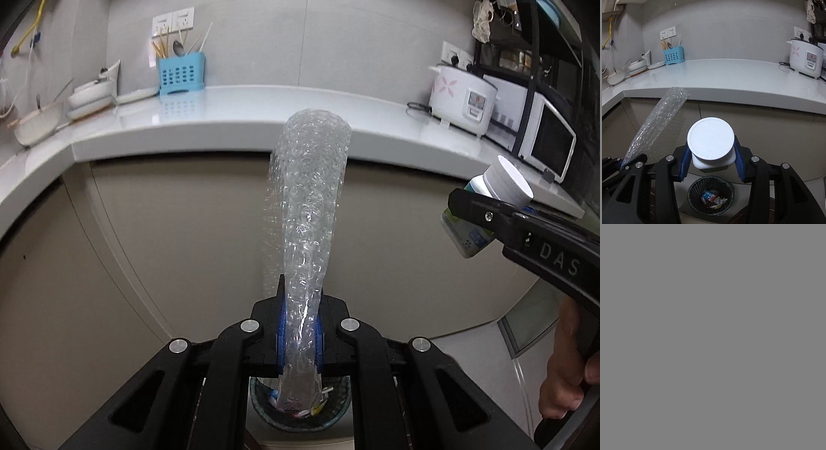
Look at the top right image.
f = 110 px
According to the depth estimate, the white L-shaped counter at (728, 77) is 31.4 centimeters from the camera.
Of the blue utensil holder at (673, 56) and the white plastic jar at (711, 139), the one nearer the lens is the white plastic jar.
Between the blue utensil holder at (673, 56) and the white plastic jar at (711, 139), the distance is 81.2 centimeters.
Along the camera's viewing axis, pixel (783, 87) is 24.7 centimeters out.
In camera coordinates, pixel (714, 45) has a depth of 64.8 centimeters.
